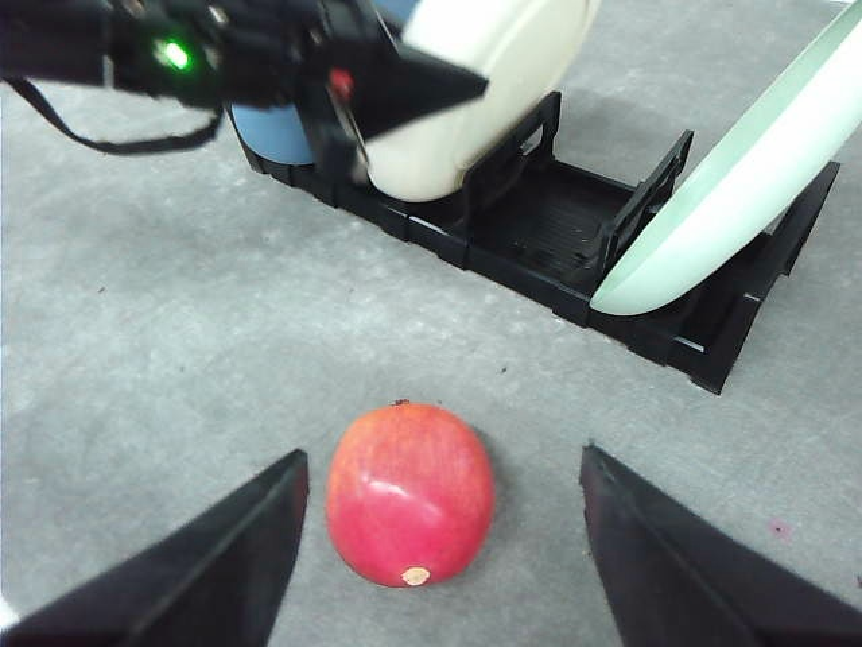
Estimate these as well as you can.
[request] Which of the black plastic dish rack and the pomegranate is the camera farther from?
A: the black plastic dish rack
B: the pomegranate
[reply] A
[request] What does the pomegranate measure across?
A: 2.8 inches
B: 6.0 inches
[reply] A
